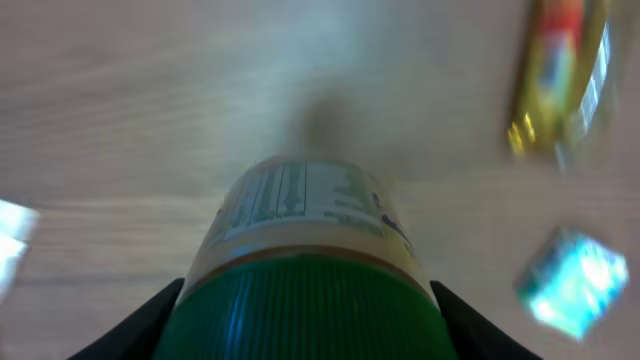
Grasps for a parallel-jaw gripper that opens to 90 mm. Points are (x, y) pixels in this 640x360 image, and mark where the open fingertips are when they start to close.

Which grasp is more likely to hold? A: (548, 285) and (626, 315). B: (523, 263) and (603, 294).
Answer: B

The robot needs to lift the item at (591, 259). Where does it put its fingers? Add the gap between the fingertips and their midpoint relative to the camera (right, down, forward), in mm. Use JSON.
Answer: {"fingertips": [[538, 318], [601, 240]], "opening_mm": 90, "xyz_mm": [228, 93, 290]}

